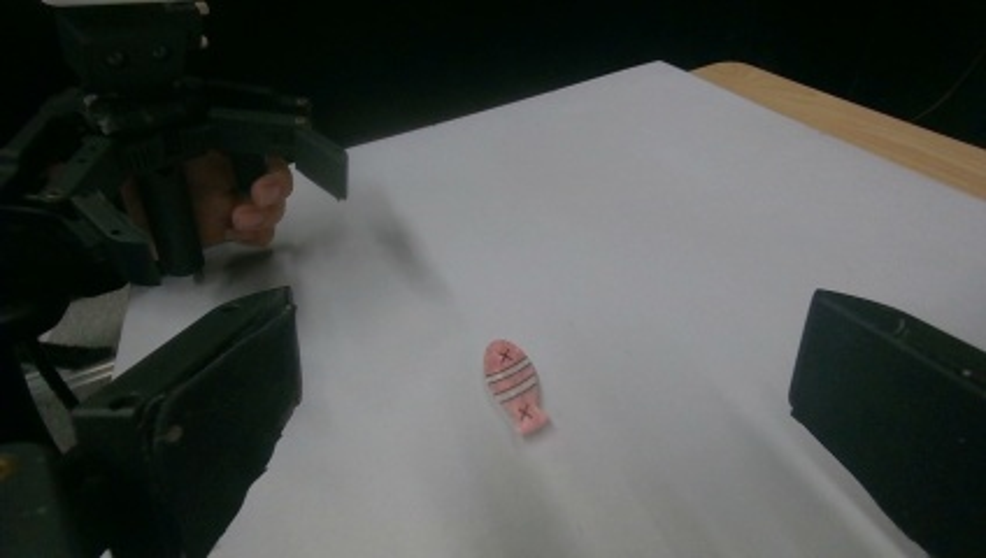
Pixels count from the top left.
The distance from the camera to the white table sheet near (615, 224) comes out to 32.7 cm.
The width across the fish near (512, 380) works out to 2.3 cm.
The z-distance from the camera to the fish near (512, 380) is 24.3 cm.
